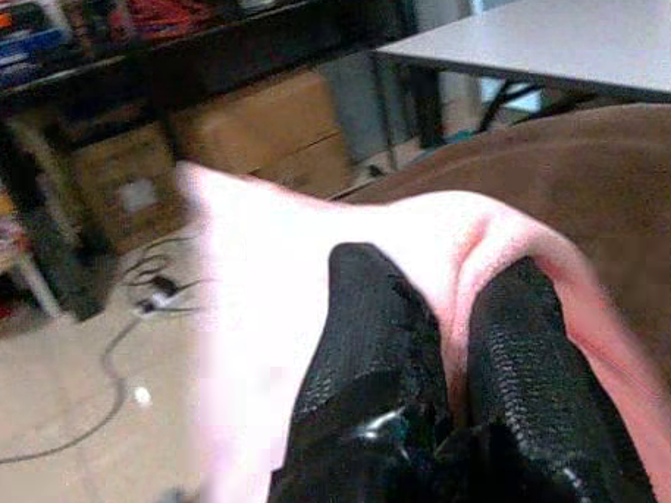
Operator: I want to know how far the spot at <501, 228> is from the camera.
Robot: approximately 88 mm
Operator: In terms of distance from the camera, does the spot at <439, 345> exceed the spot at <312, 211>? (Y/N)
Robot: N
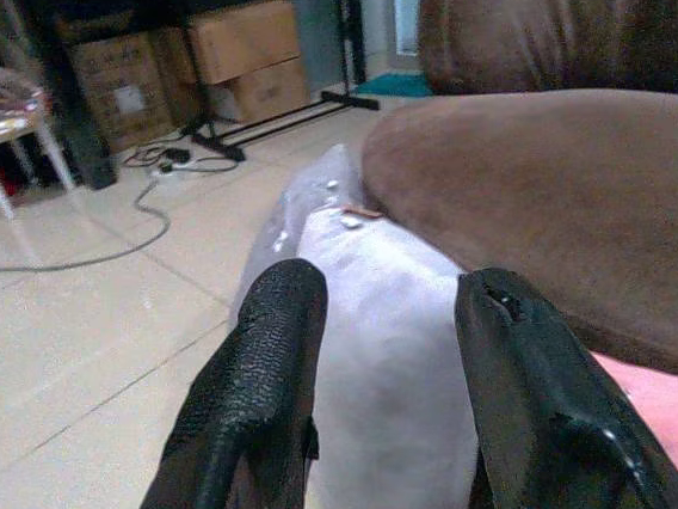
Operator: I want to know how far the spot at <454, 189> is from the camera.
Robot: approximately 506 mm
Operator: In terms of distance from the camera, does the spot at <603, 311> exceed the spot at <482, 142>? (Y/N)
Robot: N
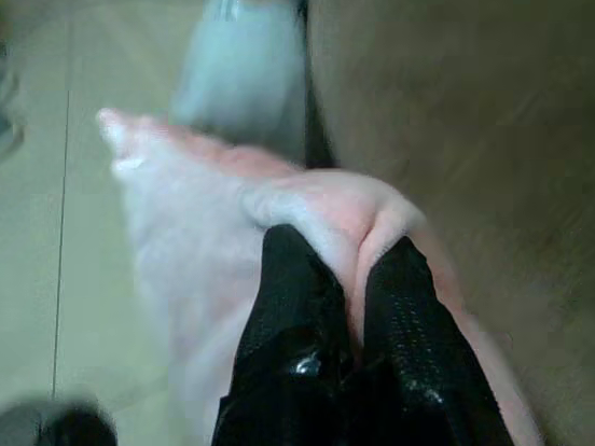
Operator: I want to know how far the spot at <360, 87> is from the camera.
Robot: approximately 281 mm
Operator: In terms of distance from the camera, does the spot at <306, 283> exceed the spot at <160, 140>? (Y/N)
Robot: N
